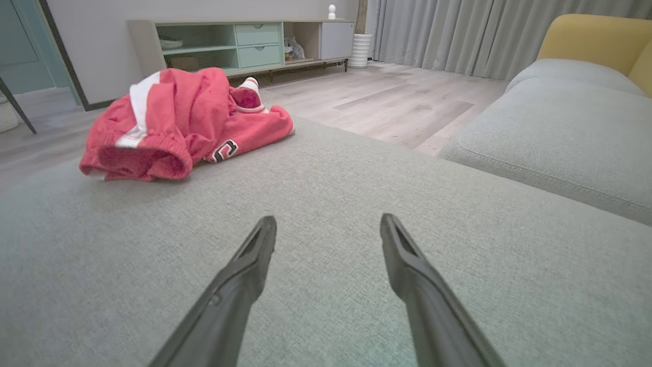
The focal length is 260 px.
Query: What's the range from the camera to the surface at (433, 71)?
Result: 3257 mm
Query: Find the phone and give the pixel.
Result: no phone visible
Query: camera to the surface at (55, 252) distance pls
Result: 213 mm
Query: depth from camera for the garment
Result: 310 mm
